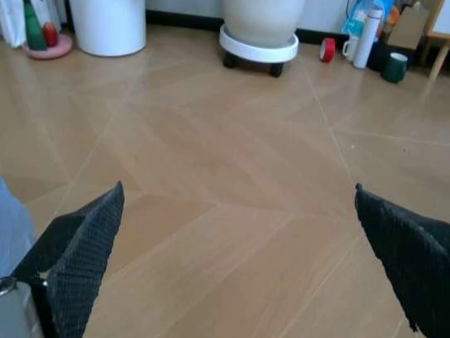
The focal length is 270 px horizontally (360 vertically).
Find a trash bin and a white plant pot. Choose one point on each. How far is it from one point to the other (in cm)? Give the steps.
Trash bin: pixel (108, 16), depth ≈ 118.4 cm
White plant pot: pixel (260, 18), depth ≈ 113.5 cm
Gap across the image ≈ 67.1 cm
Depth gap = 118.4 - 113.5 = 4.9 cm
Distance = √(gap across the image² + depth gap²) = √(67.1² + 4.9²) = 67.3 cm
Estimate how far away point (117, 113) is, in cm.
96.4
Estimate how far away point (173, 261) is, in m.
0.59
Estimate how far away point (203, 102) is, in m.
1.07
